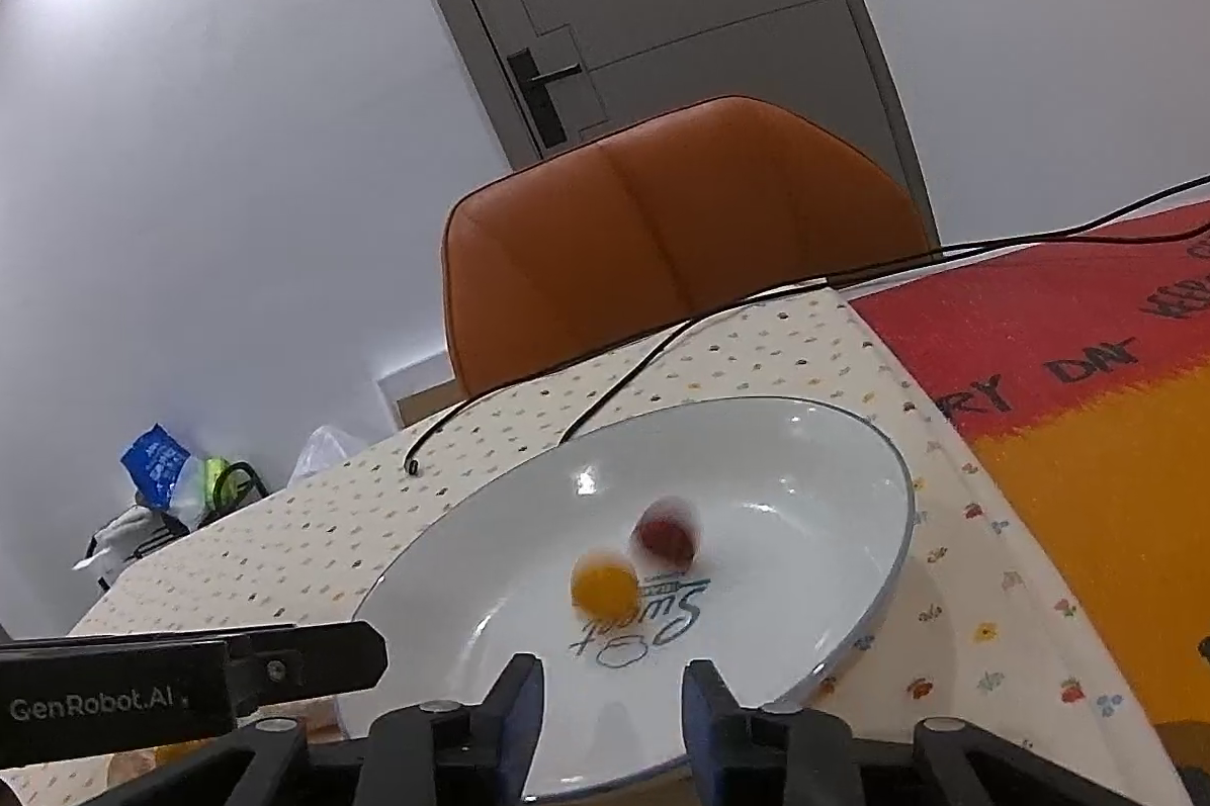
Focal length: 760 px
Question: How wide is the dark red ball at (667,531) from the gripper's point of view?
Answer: roughly 2.3 centimetres

